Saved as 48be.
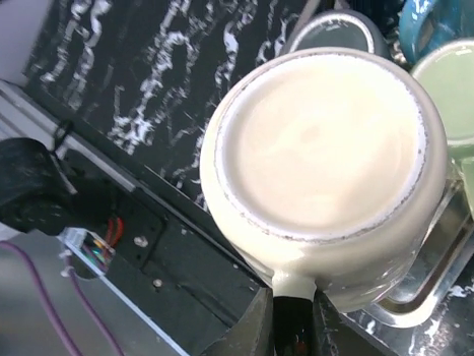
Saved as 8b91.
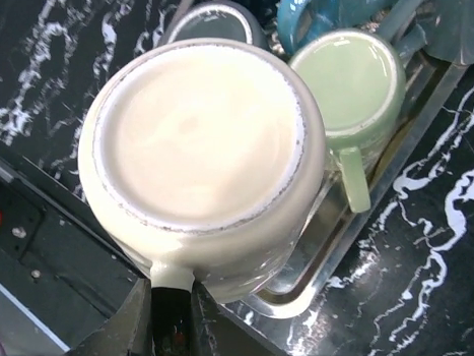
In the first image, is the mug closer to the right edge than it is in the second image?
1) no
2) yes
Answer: 2
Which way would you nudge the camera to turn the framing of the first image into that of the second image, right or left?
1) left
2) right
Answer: 2
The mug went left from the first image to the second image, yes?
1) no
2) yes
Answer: 2
